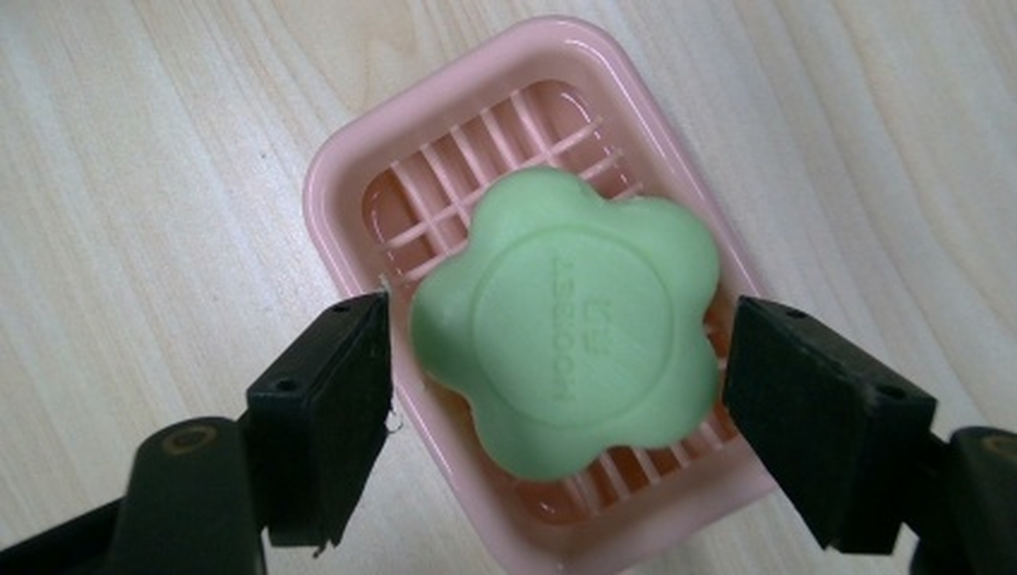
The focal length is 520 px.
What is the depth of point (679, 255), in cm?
10.1
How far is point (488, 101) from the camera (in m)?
0.12
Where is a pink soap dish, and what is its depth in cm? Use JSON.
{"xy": [540, 101], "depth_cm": 13.6}
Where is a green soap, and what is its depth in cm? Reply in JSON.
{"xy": [555, 317], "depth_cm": 10.0}
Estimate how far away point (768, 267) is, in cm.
14.8
